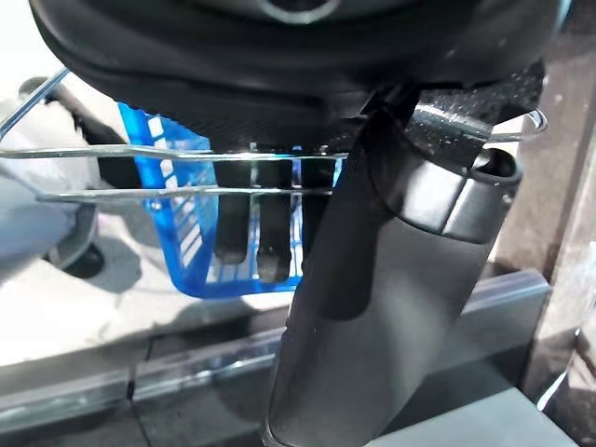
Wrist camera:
Input: How far is the spot at (169, 352) from me, looking through this camera (centimetres)? A rough figure will do. Leave out the unit.
Output: 54
Input: In this image, is the spot at (531, 367) over 50 centimetres away from the camera?
Output: Yes.
Input: Estimate the camera's range to the spot at (530, 338). Report lengths in centimetres. A rough figure will do. Leave out the unit.
Output: 71
Input: Distance between the spot at (531, 367) and the spot at (504, 291) please
Report lengths in centimetres. A rough figure will do. Leave out the unit.
Output: 27
Input: Give me the range from the camera to the spot at (525, 345). Report lengths in centimetres. A rough figure will do. Leave out the unit.
Output: 71
Input: Estimate the true distance between the spot at (525, 345) and the spot at (530, 338). Report lengths in centimetres. A rough figure will do. Leave out the unit.
Output: 2
Input: What is the direct line distance between the spot at (169, 352) and the spot at (211, 320) (centimetres)? A rough figure will do. Leave out the unit.
Output: 11
Input: Find the distance between the spot at (504, 291) and the camera. Report lengths in centimetres. A rough figure will do. Leave out the unit.
Output: 64
